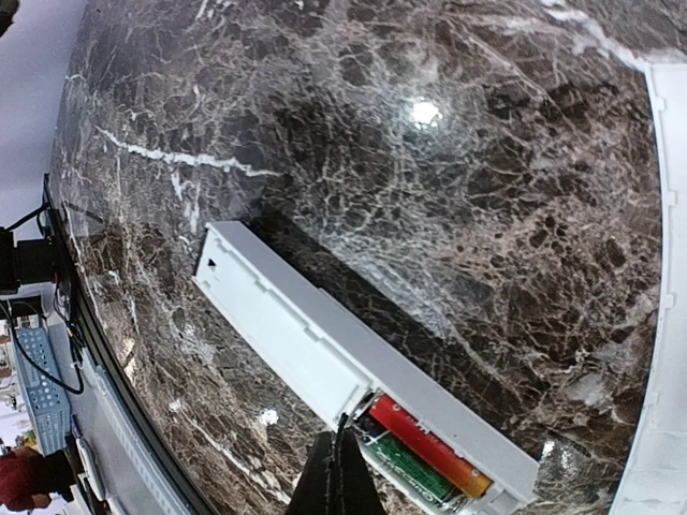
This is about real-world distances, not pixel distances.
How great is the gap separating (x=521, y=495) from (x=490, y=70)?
4.82 inches

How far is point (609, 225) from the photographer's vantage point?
0.08 m

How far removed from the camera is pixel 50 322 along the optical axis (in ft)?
1.80

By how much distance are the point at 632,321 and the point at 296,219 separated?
122 mm

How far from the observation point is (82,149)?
33.7cm

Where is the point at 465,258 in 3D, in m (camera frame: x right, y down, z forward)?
(0.040, 0.000, 0.106)

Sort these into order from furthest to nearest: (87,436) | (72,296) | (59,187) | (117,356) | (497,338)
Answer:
(87,436) > (59,187) > (72,296) > (117,356) > (497,338)

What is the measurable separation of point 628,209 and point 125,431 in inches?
17.01

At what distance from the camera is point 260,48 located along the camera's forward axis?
0.493ft

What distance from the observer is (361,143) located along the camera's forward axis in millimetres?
124

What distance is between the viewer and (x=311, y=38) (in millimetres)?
132

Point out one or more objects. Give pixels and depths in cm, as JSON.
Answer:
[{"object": "remote control", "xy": [292, 322], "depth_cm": 11.8}]

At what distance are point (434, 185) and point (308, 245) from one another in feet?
0.18

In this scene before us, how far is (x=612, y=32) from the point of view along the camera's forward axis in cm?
6.9

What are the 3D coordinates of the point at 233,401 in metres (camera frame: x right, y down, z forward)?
(-0.055, 0.079, 0.186)

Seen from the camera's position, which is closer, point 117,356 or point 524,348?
point 524,348

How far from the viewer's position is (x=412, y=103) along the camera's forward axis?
11.0cm

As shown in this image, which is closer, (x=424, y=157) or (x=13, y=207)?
(x=424, y=157)
